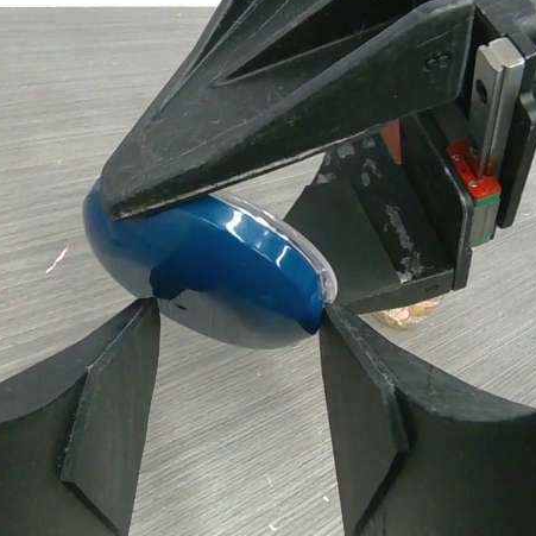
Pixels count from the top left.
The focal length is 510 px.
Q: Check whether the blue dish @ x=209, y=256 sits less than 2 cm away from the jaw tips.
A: No.
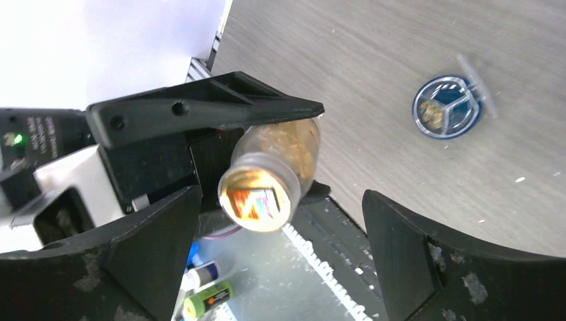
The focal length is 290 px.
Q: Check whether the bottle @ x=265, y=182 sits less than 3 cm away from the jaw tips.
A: Yes.
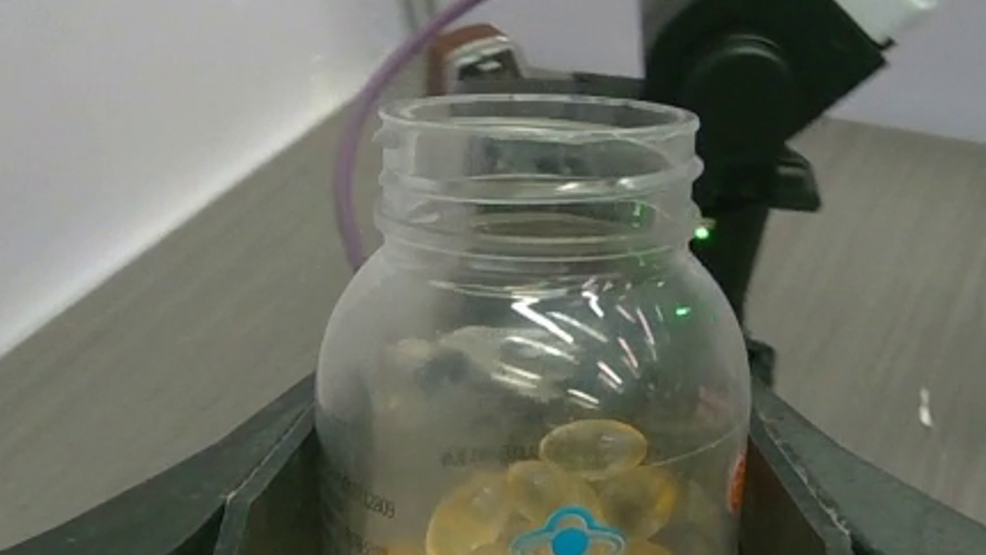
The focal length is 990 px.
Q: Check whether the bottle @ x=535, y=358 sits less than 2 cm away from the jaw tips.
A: No.
